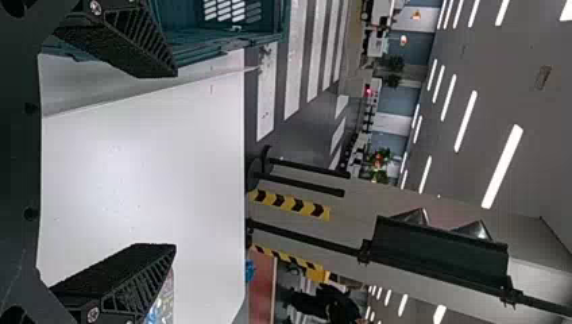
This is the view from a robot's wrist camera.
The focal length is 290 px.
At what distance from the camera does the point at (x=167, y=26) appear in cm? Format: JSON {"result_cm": 44.7}
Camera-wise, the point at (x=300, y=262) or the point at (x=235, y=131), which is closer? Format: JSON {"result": "point at (x=235, y=131)"}
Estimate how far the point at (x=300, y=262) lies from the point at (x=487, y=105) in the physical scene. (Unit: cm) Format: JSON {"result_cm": 418.8}
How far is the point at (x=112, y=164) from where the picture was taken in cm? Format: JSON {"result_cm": 39.9}
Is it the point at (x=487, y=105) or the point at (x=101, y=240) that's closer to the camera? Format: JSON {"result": "point at (x=101, y=240)"}
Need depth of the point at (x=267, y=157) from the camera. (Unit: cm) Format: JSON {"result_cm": 311.1}
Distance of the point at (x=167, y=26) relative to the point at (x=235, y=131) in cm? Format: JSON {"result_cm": 30.7}
